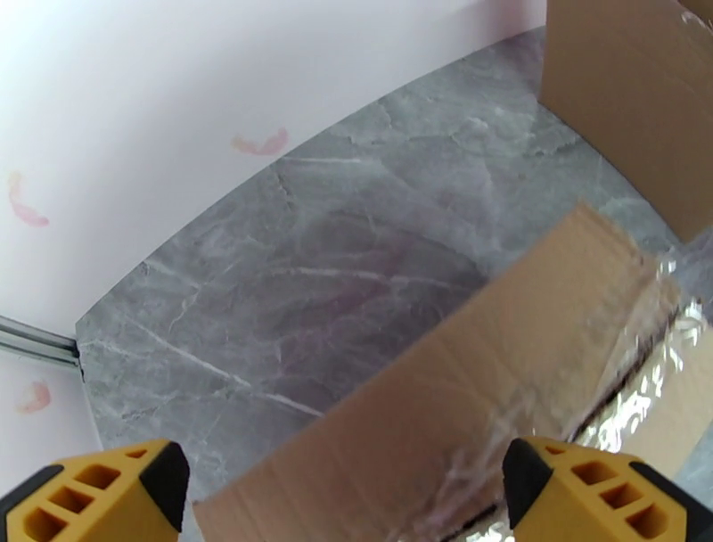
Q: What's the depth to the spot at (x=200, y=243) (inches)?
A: about 15.2 in
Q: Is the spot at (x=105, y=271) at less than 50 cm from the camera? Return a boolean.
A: true
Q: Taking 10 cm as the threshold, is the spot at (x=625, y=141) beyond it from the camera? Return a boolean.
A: true
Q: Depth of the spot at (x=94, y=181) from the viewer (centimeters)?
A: about 28.4 cm
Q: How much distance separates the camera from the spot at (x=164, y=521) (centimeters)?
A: about 7.1 cm
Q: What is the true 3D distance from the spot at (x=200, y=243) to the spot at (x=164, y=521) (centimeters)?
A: about 35.0 cm
